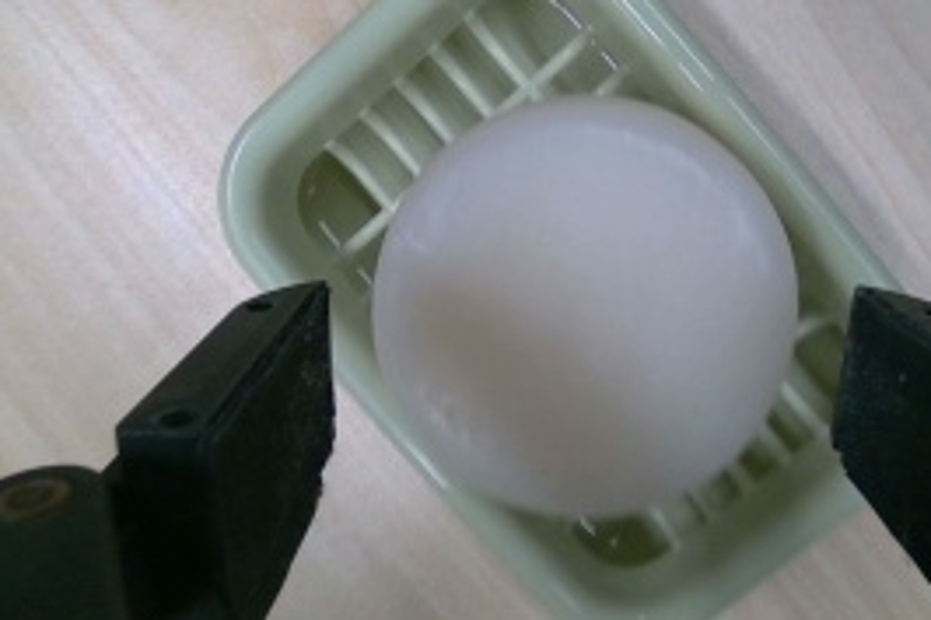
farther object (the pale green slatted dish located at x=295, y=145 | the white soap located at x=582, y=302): pale green slatted dish
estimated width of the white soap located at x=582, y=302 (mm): 63
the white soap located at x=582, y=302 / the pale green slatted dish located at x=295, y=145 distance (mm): 60
